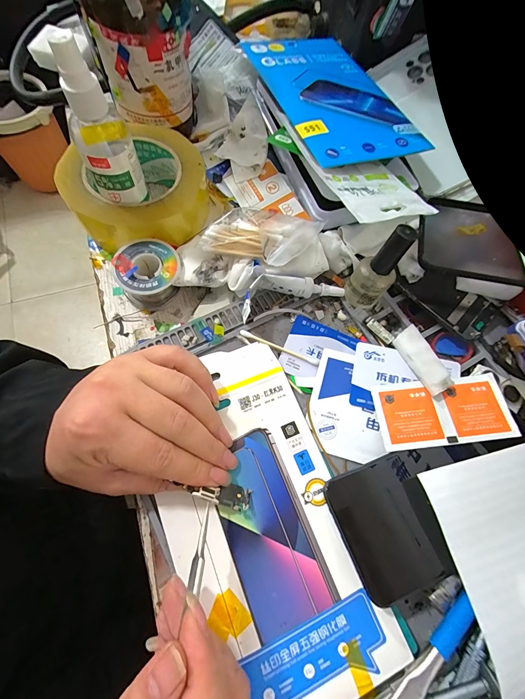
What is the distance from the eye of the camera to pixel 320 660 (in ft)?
0.593

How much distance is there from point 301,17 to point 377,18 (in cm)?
20.2

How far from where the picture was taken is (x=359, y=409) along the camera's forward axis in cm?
23.7

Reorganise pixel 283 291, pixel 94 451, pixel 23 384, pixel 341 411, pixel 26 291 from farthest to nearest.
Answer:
pixel 26 291, pixel 283 291, pixel 341 411, pixel 23 384, pixel 94 451

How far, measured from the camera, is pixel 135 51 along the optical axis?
253 mm

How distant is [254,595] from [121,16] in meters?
0.448

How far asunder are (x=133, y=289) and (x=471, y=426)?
0.931 ft

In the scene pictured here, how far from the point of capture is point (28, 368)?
0.644ft

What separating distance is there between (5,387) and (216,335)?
0.143 meters

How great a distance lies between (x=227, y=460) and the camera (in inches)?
8.14

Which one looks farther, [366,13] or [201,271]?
[366,13]

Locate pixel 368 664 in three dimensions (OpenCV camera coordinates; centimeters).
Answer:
(6.5, 19.3, 18.2)

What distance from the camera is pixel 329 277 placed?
28.0cm

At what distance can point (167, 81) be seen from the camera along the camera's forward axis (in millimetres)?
281

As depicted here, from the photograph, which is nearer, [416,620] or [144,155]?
[416,620]

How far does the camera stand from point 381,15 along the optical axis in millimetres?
296

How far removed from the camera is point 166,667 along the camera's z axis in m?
0.129

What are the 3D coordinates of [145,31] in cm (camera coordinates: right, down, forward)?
(-9.7, -26.3, 24.5)

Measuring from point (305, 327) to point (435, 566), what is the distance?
0.609ft

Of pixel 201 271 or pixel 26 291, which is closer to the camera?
pixel 201 271

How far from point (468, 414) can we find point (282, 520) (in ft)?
0.529

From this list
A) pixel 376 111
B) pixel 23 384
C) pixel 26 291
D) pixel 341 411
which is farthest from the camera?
pixel 26 291

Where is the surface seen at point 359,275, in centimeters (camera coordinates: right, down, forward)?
(8.2, -6.2, 25.1)
